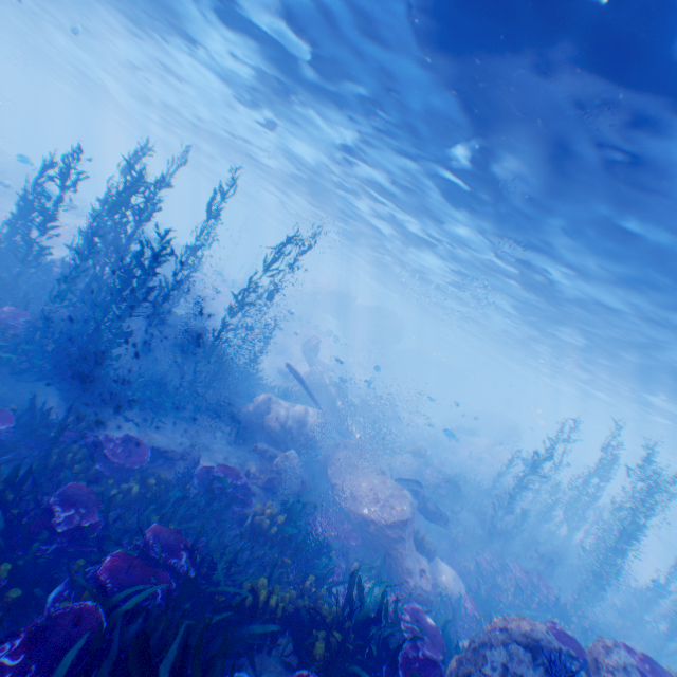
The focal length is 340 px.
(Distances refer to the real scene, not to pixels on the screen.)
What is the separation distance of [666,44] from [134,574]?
1171 cm

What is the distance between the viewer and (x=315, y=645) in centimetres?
479

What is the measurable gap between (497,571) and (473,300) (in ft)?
65.5

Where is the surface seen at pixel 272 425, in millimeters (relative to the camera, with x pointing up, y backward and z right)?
(-3333, -12930, -2525)

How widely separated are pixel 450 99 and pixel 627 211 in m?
5.92

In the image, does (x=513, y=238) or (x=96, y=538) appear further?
(x=513, y=238)

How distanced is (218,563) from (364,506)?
6.11m

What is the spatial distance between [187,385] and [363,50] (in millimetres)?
12075

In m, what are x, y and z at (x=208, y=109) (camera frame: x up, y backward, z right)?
(14.64, -21.64, -8.28)

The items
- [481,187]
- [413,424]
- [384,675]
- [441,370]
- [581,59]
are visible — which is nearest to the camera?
[384,675]

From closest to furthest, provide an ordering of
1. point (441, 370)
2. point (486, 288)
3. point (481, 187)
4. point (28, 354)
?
point (28, 354) < point (481, 187) < point (486, 288) < point (441, 370)

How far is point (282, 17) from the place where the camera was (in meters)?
10.2

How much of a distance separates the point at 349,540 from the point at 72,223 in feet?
98.5

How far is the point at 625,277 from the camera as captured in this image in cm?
1266

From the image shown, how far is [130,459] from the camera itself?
8078 millimetres

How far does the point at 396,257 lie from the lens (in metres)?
29.7

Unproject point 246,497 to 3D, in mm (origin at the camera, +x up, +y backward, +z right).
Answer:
(-4637, -9859, -2665)

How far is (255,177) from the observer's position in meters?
31.8

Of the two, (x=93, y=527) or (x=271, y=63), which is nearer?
(x=93, y=527)

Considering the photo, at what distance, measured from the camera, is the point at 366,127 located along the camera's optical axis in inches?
520

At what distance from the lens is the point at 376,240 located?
92.6ft

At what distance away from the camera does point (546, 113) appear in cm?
817
